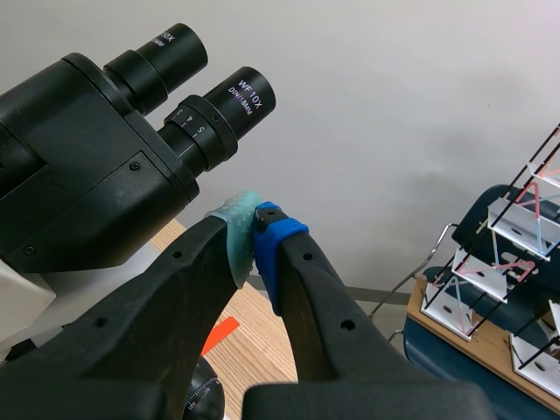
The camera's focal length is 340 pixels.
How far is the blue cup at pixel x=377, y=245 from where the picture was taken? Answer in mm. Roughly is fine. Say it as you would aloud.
blue cup not visible

